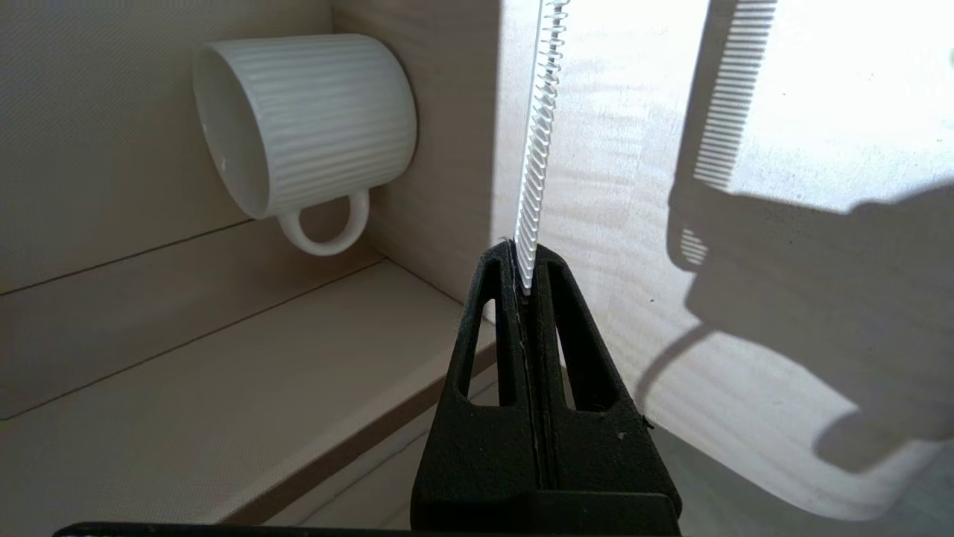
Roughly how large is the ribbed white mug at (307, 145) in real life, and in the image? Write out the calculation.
True size ≈ 12.1 cm
Endpoints: (300, 36), (314, 253)
Size in the image = √((314 − 300)² + (253 − 36)²) = 217 px
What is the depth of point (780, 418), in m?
0.198
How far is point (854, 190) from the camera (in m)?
0.154
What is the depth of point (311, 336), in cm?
29.8
